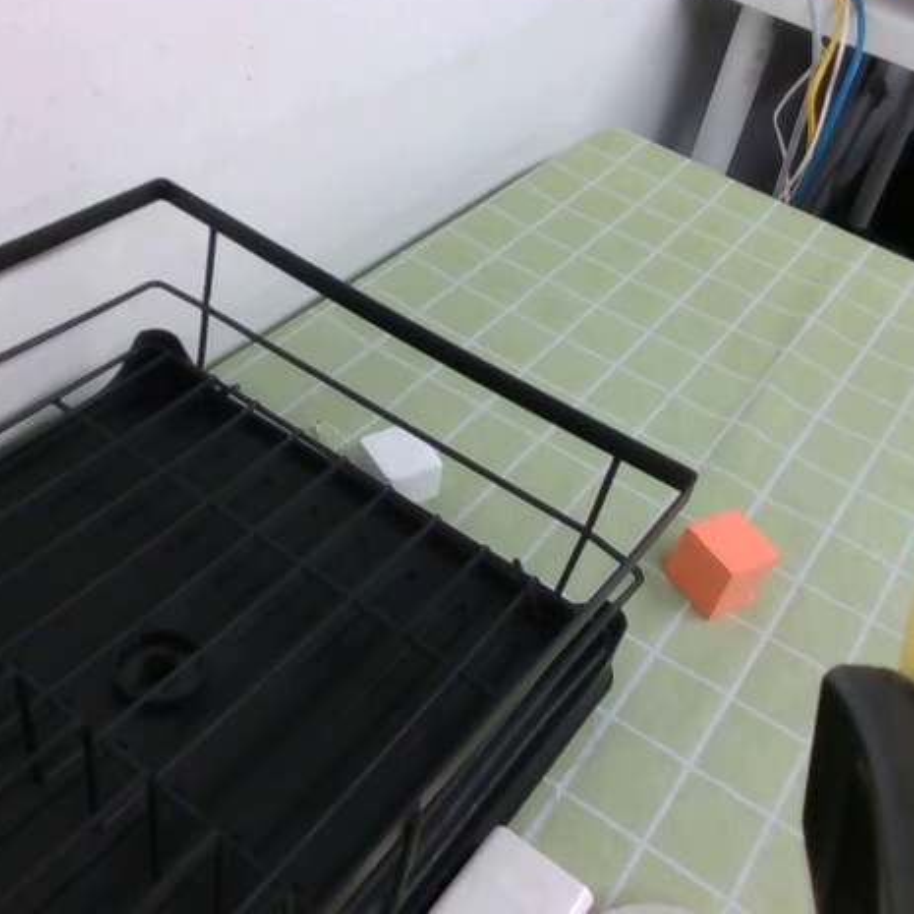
Prompt: Check whether the width of the orange cube at pixel (722, 559) is under 11 cm.
Response: yes

Prompt: Find the distance between the white cube at pixel (394, 457) and the camera. [cm]
Response: 61 cm

Prompt: Camera-to-orange cube at pixel (722, 559) range (cm)?
Response: 60 cm

Prompt: What is the real-world size of the white cube at pixel (394, 457) at its longest (cm)?
Response: 5 cm

